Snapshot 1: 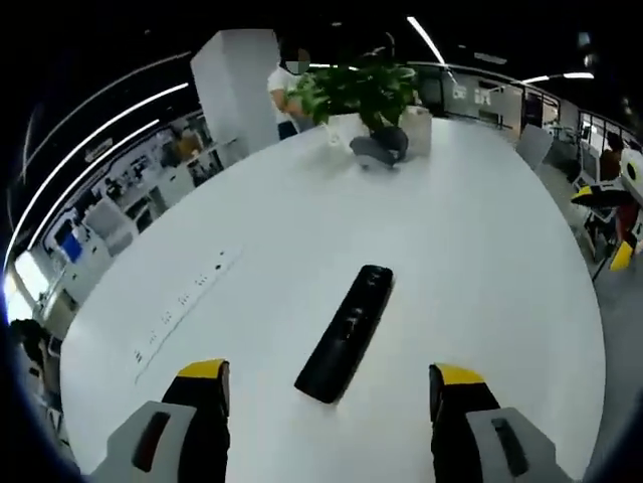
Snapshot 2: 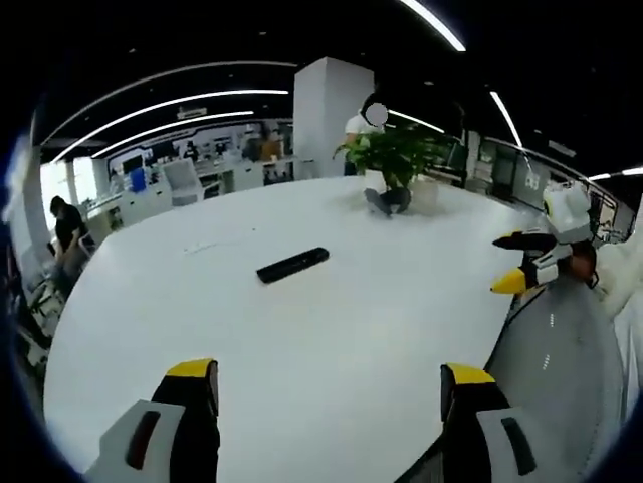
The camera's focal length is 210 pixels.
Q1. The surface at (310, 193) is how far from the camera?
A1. Roughly 922 mm.

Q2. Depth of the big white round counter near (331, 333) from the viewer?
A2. Roughly 275 mm.

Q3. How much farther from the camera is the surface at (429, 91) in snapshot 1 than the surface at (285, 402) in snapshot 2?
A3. 3697 mm.

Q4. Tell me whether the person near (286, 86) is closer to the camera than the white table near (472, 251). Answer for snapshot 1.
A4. No.

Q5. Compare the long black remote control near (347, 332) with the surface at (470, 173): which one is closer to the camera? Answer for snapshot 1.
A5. The long black remote control near (347, 332).

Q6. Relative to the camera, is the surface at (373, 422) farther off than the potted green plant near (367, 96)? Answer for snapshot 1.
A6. No.

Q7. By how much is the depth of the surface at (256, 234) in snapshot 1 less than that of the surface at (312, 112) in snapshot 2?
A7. 2166 mm.

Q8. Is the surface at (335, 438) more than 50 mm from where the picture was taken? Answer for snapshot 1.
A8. Yes.

